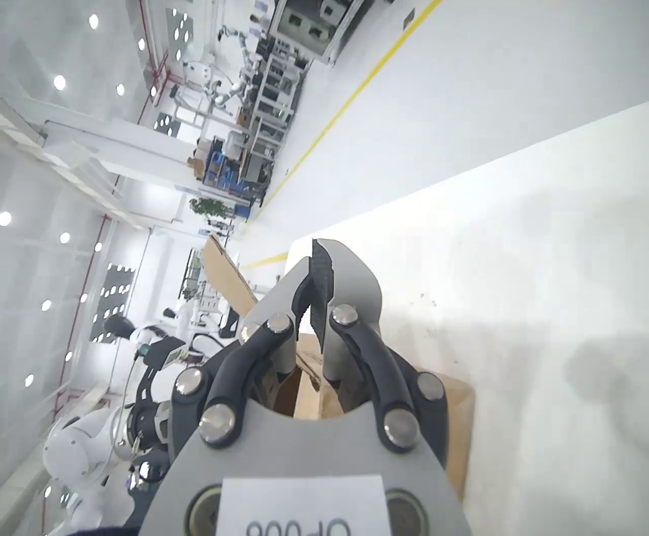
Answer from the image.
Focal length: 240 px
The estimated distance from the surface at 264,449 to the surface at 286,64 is 5.978 meters.
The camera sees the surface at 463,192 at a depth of 0.263 meters.
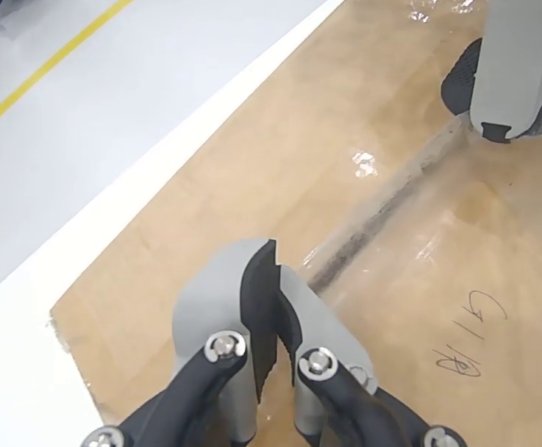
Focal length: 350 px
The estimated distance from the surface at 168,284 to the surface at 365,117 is 0.137 meters.
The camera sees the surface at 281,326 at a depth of 0.113 meters.
